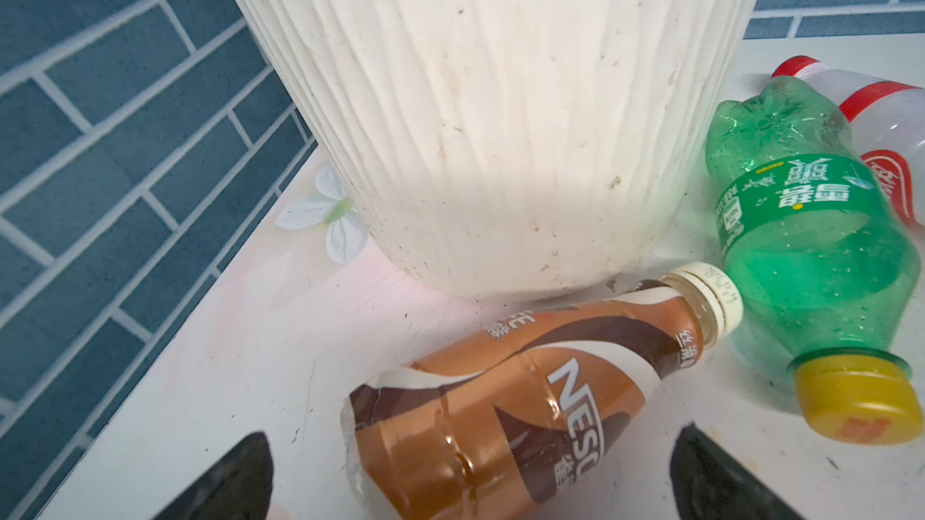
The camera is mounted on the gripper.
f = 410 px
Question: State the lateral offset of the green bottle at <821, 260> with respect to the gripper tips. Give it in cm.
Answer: 13.5 cm to the right.

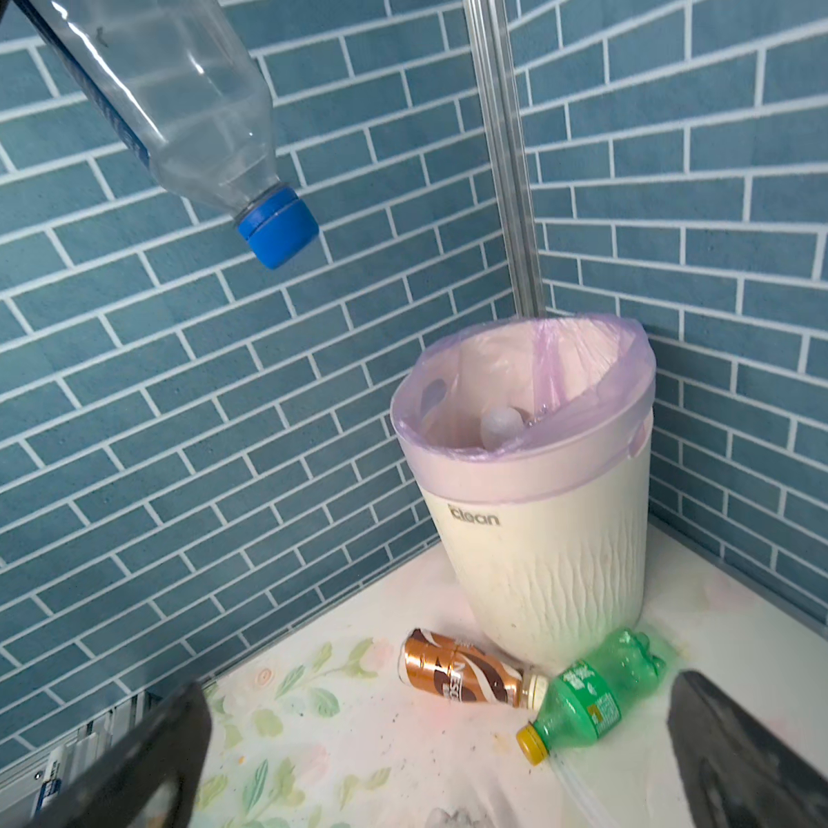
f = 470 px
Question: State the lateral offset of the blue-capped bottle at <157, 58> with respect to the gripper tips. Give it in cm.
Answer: 9.7 cm to the left.

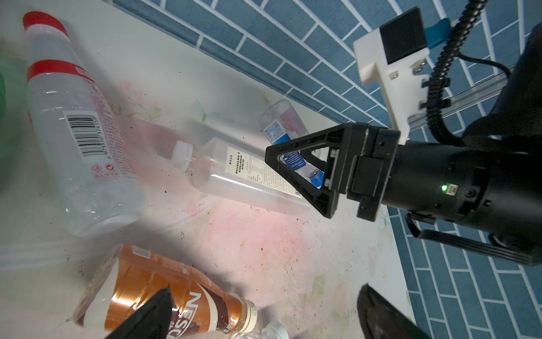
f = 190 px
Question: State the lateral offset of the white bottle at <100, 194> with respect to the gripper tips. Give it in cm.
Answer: 12.8 cm to the left.

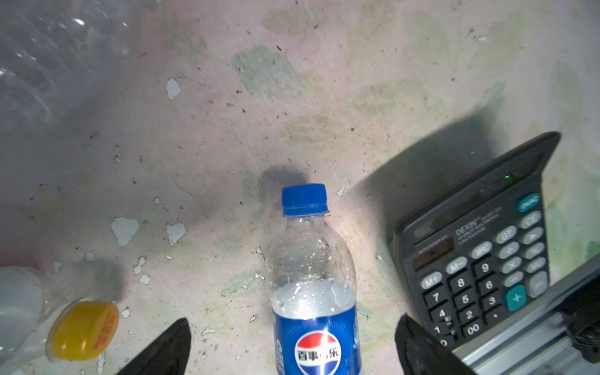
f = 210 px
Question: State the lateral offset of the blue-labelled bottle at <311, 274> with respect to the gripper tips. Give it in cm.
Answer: 1.2 cm to the right.

